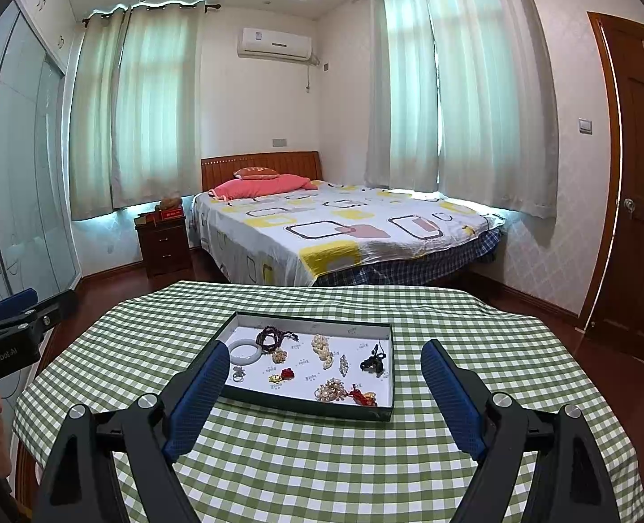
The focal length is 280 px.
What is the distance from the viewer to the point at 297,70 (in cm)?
264.4

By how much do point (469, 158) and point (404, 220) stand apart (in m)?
0.80

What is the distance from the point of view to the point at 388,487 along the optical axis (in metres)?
0.23

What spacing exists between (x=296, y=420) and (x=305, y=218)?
101.0 centimetres

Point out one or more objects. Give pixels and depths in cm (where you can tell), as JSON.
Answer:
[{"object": "dark-rimmed tray", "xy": [308, 407], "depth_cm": 34.7}, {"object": "dark bead bracelet", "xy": [271, 337]}, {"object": "white bangle", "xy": [245, 352]}, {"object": "black pendant", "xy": [373, 362], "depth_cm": 43.8}]

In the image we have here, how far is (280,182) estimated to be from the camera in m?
2.41

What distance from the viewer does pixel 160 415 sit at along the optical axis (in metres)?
0.06

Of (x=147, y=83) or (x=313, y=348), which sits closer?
(x=313, y=348)

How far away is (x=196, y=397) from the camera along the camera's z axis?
0.08 meters

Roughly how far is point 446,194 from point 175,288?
1.78 meters

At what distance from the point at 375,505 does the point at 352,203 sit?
1.58m

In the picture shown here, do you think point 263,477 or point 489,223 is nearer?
point 263,477

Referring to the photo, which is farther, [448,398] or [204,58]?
[204,58]

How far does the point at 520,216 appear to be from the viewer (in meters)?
1.40

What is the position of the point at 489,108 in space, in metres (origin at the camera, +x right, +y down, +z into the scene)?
(1.030, -0.963, 1.287)

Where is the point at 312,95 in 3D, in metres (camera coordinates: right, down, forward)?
(-0.116, -1.957, 2.833)

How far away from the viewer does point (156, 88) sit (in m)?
1.86

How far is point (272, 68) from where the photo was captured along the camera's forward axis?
2497mm
